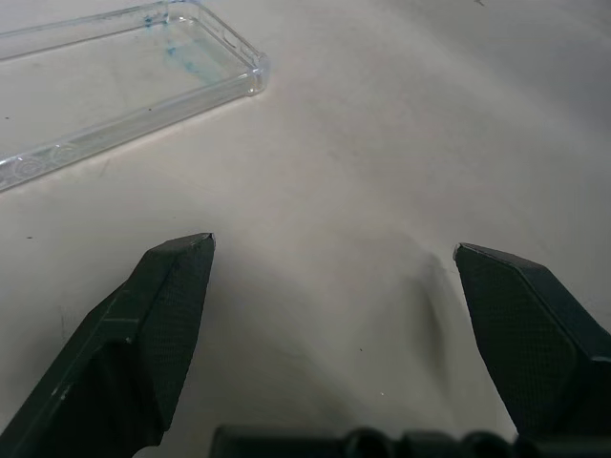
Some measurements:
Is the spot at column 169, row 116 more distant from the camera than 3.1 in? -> yes
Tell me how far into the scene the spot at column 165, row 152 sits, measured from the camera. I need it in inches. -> Depth: 5.0 in.
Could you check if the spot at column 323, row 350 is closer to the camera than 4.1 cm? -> no
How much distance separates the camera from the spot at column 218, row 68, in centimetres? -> I'd estimate 15.4 cm.
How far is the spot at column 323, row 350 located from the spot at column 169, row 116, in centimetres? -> About 9.7 cm, straight-line.
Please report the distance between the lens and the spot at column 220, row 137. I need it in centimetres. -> Its depth is about 13.5 cm.
